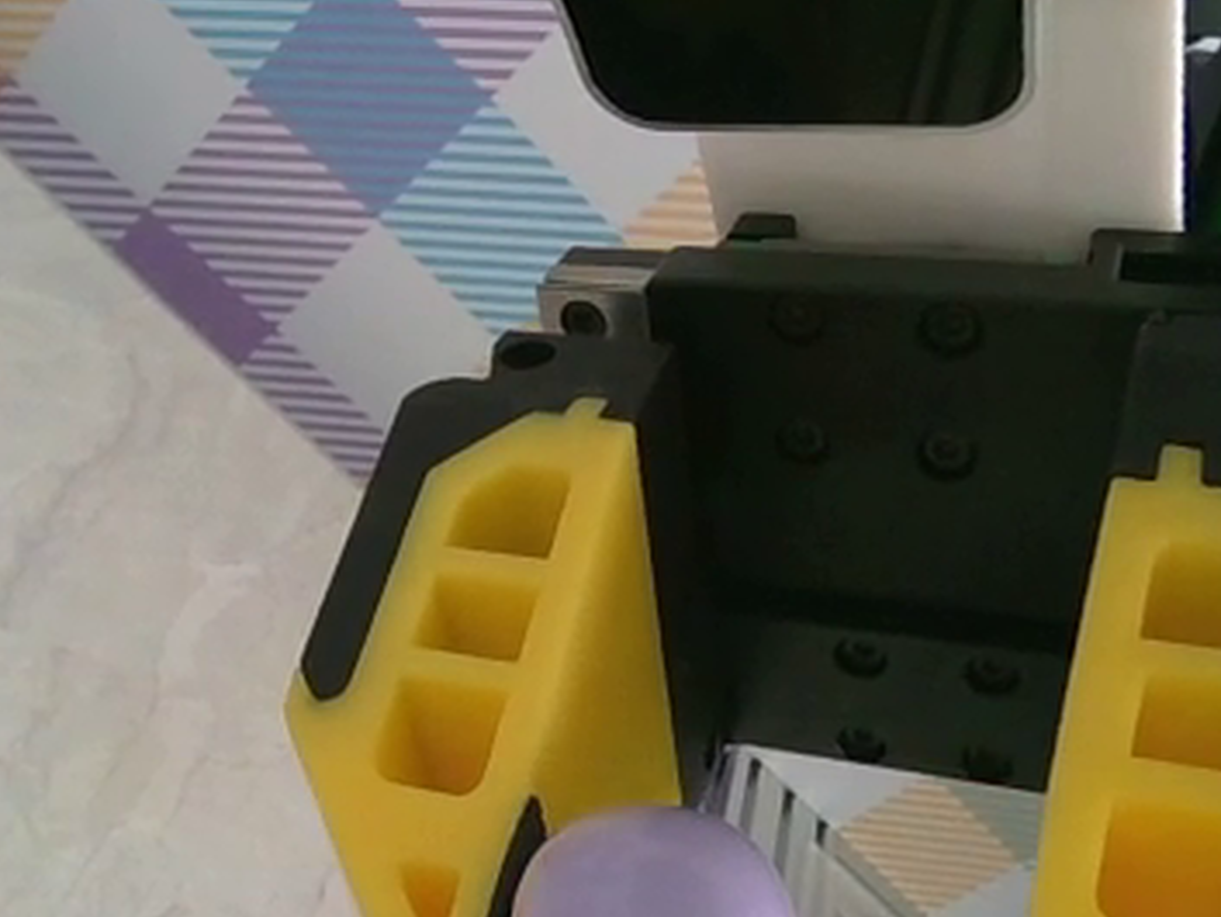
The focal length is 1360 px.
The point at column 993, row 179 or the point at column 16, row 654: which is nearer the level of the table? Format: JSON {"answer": "point at column 16, row 654"}
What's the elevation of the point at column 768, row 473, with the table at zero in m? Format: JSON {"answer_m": 0.339}
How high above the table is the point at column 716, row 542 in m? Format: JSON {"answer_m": 0.327}
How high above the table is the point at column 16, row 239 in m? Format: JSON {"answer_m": 0.000}
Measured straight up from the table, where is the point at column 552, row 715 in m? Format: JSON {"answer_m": 0.330}
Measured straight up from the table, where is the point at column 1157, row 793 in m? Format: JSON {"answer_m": 0.367}
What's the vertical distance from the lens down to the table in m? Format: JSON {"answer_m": 0.397}
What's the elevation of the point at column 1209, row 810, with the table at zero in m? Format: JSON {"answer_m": 0.369}
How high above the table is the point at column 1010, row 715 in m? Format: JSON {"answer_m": 0.342}
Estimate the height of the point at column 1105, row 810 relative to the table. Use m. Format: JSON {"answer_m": 0.363}
